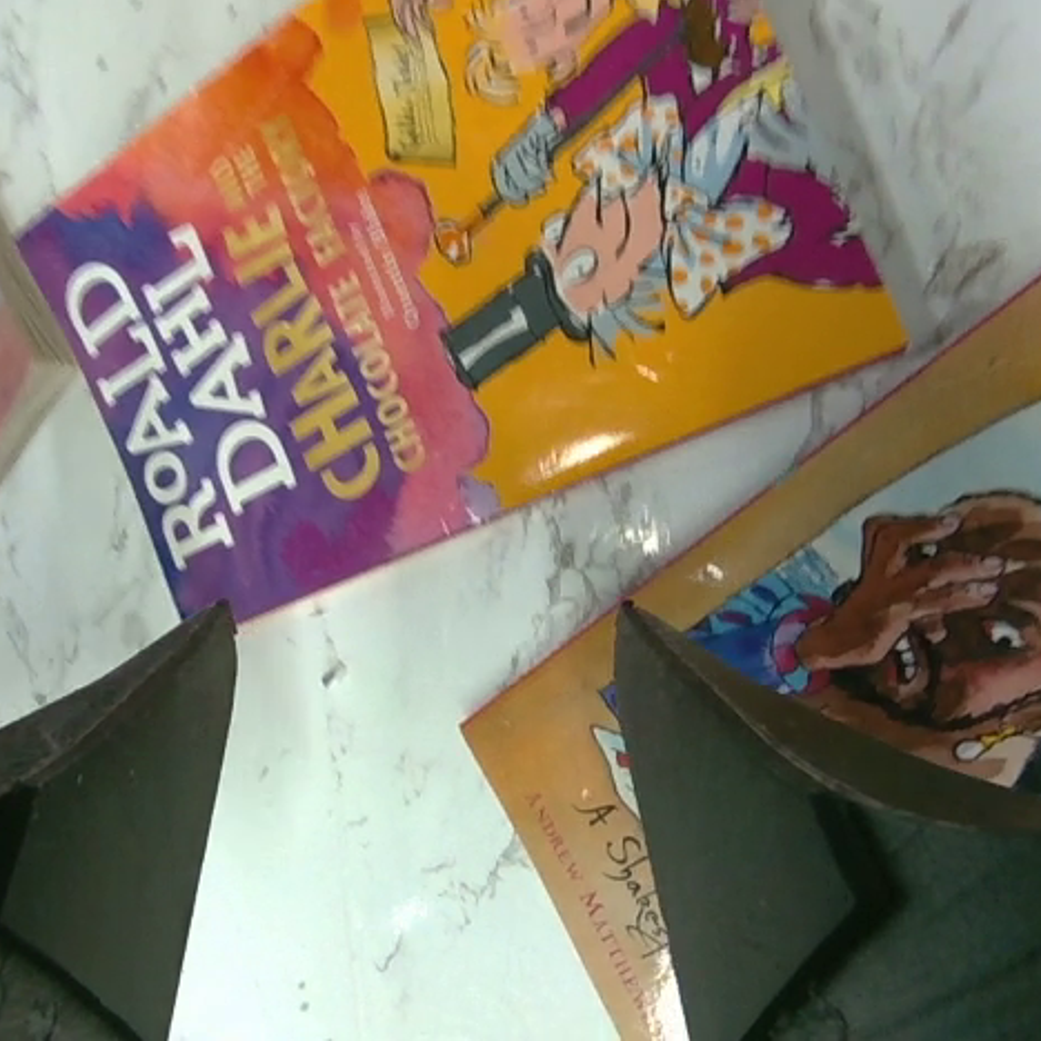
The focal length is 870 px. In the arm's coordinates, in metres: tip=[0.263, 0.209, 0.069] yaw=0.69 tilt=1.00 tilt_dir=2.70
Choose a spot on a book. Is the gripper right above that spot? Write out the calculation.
Book: pixel (417, 274)
Going straight down, the gripper lands at: (573, 600)
Gap right in the picture: about -0.029 m
Gap up in the picture: about 0.075 m
Picture right, in the arm's axes = (cos(yaw), sin(yaw)) = (cos(0.69), sin(0.69)) = (0.771, 0.637)
Picture up, in the arm's axes = (-sin(yaw), cos(yaw)) = (-0.637, 0.771)
Move = gap right * picture right + gap up * picture up = -0.029 * (0.771, 0.637) + 0.075 * (-0.637, 0.771) = (-0.070, 0.039) m
Target = tip + move = (0.263, 0.209) + (-0.070, 0.039) = (0.193, 0.248) m
Distance to move = sqrt((-0.070)^2 + 0.039^2) = 0.080 m
Lined up (within 0.02 m)? 0.080 >= 0.02, so no
